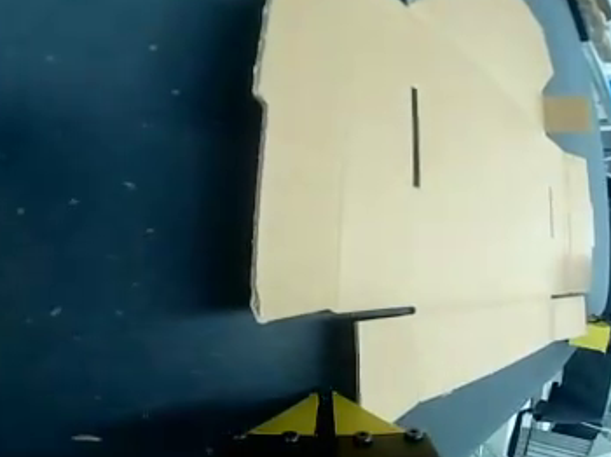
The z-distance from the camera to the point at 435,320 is 142 millimeters.
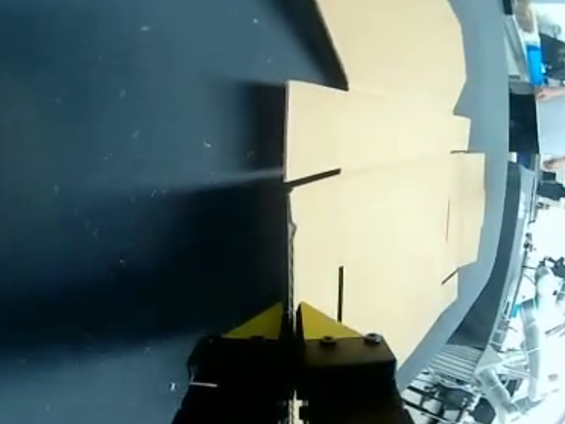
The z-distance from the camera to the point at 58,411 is 79 millimeters.
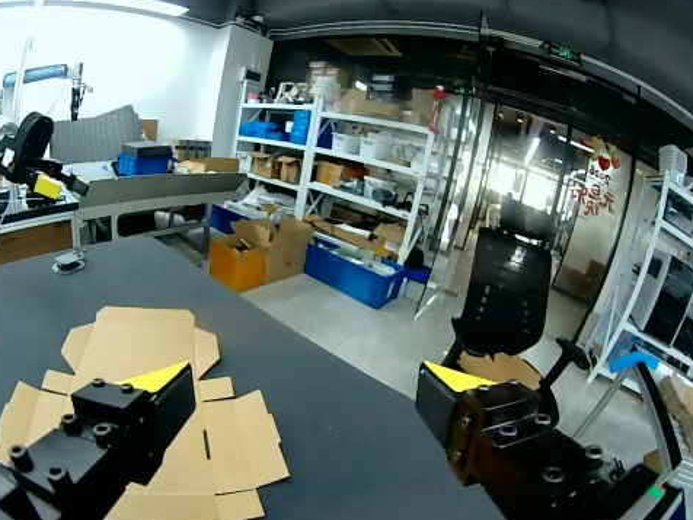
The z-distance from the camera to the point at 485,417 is 69 millimeters.
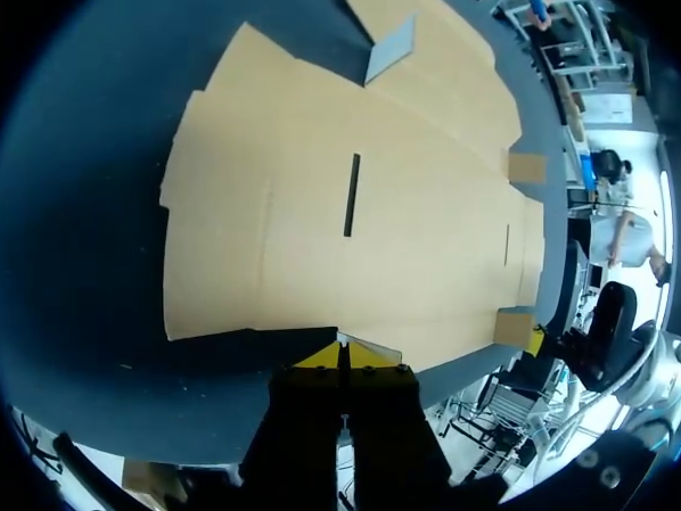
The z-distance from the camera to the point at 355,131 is 121 millimeters.
